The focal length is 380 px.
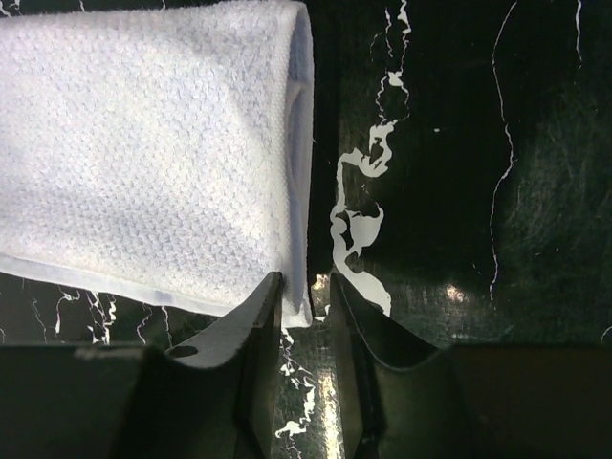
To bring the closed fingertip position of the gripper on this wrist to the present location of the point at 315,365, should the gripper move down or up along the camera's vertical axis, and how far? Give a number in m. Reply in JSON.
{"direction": "down", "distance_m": 0.049}

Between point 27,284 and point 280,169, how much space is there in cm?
23.2

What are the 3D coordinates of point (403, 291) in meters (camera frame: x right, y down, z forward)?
(0.041, 0.025, 0.163)

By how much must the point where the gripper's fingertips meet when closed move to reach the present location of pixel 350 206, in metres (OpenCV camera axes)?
(0.019, -0.031, 0.010)

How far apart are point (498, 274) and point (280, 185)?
9.2 cm

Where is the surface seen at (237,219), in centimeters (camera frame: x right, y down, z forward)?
(-2.8, -0.6, 14.8)

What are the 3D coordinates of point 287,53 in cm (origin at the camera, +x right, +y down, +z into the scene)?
(-0.7, -5.9, 12.1)

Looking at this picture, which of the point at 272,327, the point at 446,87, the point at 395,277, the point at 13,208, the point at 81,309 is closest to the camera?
the point at 272,327

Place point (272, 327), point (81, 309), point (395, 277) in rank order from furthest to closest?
point (81, 309) > point (395, 277) > point (272, 327)

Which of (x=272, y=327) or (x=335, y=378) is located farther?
(x=335, y=378)

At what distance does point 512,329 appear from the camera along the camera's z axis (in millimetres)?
152

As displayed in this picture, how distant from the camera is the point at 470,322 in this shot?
0.158 meters

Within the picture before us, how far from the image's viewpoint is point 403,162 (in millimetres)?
146

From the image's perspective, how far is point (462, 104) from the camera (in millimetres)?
132

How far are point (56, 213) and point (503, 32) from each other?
0.205m

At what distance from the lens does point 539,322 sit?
0.148 m

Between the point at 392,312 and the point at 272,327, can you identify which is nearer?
the point at 272,327

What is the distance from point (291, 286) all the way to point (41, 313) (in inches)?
8.65

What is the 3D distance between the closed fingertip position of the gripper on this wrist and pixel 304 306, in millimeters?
18

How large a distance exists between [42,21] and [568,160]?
0.214 metres

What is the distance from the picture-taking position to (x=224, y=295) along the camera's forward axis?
6.33 inches

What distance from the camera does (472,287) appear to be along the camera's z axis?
0.499 feet

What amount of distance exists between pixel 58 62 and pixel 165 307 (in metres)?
0.133

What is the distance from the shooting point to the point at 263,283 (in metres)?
0.131

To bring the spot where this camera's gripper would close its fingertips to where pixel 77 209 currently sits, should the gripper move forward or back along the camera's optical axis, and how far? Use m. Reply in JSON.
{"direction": "forward", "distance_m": 0.028}

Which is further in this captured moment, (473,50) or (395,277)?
(395,277)

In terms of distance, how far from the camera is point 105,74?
15.0 centimetres
